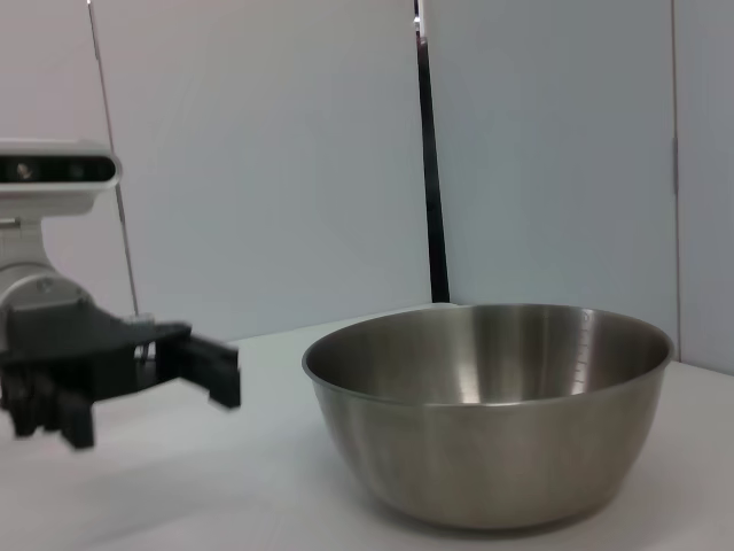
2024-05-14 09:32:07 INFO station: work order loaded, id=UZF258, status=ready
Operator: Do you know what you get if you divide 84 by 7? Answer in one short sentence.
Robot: 84 divided by 7 is 12.
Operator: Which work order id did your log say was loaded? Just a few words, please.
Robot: UZF258
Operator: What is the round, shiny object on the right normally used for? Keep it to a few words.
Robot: Mixing or holding food
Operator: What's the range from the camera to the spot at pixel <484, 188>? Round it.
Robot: 89cm
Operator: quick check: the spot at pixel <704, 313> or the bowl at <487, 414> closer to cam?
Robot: the bowl at <487, 414>
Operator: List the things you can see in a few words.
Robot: Metal bowl, robot gripper with camera, white surface, pale panels
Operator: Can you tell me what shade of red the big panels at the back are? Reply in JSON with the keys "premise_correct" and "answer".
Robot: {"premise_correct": false, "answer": "The panels at the back are not red; they are a pale greyish white."}
